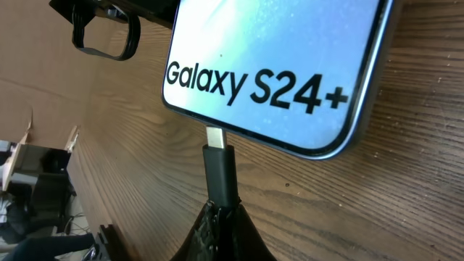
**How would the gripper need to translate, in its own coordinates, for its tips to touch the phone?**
The displacement from the fingertips to the phone in the end-effector frame is 12 millimeters to the right, 61 millimeters up and 10 millimeters back.

